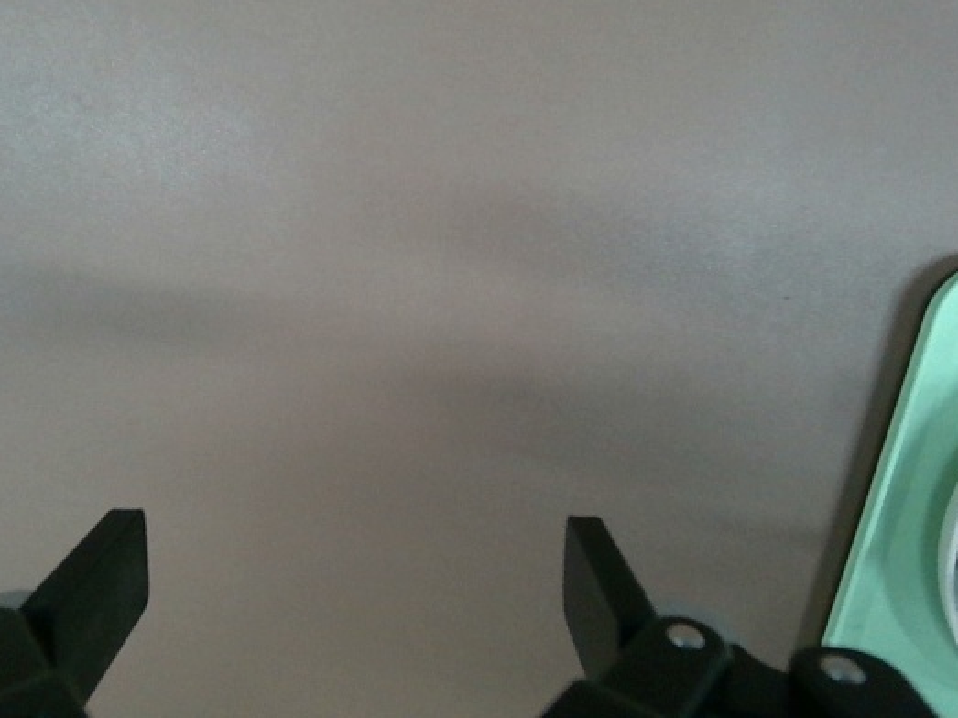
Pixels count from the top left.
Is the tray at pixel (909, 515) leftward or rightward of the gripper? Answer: right
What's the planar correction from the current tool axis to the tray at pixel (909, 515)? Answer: right 10.3 in, down 2.7 in
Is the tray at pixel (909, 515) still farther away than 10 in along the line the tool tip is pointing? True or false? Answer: false
